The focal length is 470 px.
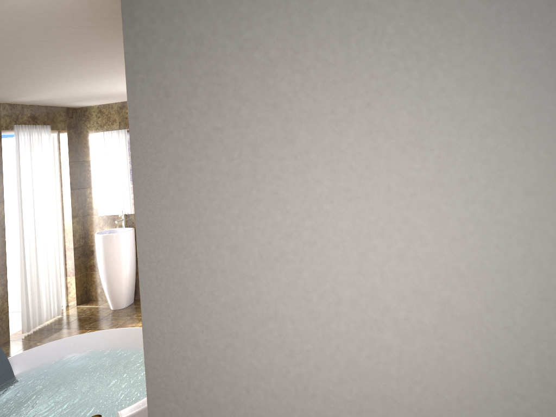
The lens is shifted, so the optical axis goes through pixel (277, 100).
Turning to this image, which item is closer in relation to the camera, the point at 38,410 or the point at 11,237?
the point at 38,410

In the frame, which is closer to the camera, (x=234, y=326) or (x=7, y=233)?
(x=234, y=326)

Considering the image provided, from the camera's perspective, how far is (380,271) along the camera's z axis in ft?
4.48

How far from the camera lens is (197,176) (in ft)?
5.08

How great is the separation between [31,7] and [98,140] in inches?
168

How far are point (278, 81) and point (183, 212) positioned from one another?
537mm

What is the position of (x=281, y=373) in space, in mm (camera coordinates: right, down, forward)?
(11, 832, 1431)

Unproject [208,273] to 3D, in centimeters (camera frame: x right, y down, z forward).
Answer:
(-22, 56, 152)

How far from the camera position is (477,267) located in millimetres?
1295

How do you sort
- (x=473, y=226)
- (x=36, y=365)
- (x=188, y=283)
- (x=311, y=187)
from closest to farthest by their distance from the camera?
(x=473, y=226), (x=311, y=187), (x=188, y=283), (x=36, y=365)

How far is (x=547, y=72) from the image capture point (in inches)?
50.3

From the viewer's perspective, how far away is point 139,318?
518 cm

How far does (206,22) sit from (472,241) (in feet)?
3.45

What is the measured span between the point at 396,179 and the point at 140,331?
3825 millimetres

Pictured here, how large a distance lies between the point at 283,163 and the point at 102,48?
2073 mm

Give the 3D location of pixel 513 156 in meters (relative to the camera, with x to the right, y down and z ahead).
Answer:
(0.65, 0.15, 1.29)

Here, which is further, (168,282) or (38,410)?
(38,410)

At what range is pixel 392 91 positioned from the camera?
139 cm

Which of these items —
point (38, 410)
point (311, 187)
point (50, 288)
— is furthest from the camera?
point (50, 288)

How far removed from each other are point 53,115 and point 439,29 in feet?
18.2

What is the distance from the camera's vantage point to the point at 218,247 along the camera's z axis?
151 cm

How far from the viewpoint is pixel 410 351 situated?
1331 millimetres

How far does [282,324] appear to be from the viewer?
4.72 feet
